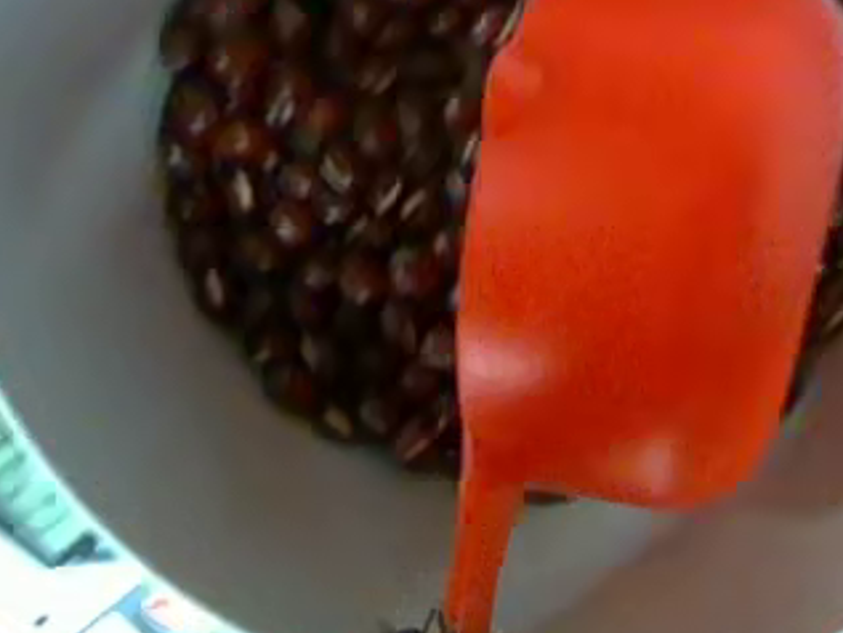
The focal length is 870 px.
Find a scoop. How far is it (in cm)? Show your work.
Pixel: (668, 107)
Edge pixels: (460, 280), (798, 340)
Apparent size = √((798 - 460)² + (340 - 280)²) = 343 px
Actual size ≈ 3.7 cm
Distance from the camera = focal length × actual size / apparent size = 870 × 3.7 / 343 = 9.4 cm
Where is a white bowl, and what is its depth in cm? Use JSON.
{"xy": [756, 599], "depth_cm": 11.4}
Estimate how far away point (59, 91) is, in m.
0.11
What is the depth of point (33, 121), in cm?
10.9
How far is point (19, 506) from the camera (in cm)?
17.1
